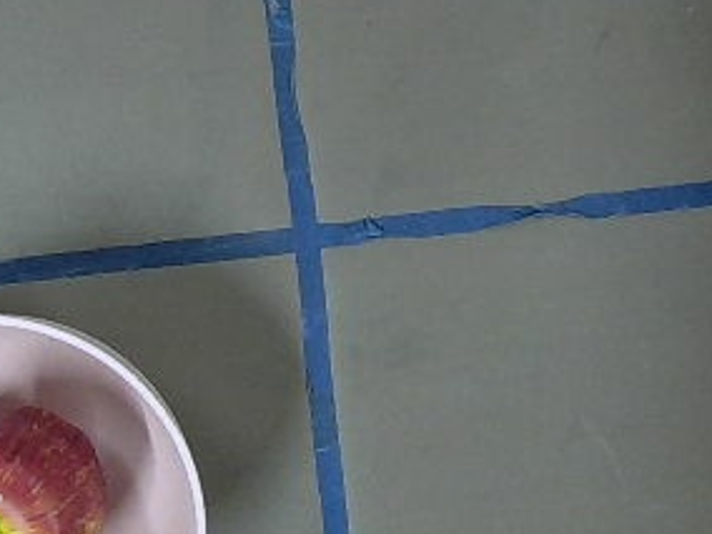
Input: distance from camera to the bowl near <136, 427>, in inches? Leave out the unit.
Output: 18.0
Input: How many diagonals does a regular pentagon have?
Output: Five
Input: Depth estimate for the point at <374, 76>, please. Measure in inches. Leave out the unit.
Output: 17.5
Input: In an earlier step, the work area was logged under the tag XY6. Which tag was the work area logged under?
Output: XY6
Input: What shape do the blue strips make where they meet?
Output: A cross
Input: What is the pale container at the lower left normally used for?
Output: It is normally used for holding or serving food.
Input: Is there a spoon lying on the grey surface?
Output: No, there is no spoon in view.
